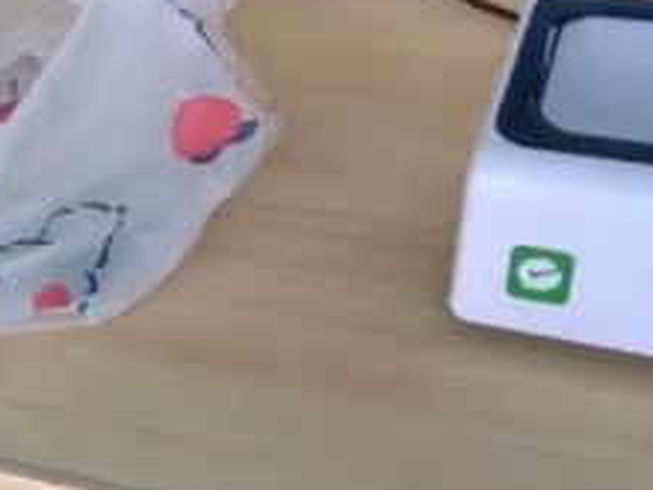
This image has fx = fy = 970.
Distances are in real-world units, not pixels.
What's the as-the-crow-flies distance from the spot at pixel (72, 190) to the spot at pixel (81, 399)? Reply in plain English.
Roughly 7.4 centimetres.
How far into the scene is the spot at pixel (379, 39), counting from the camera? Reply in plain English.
The camera is 48.7 centimetres from the spot at pixel (379, 39).
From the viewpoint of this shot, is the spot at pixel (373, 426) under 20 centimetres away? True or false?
false
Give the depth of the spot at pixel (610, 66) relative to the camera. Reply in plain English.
The depth is 31.4 centimetres.
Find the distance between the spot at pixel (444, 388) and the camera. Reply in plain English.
Depth: 28.2 centimetres.
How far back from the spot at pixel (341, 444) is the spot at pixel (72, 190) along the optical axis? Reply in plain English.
Approximately 5.3 centimetres.
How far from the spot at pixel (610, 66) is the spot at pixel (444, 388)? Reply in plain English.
Estimated: 11.7 centimetres.
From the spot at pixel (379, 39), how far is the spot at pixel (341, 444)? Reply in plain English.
The distance is about 27.1 centimetres.
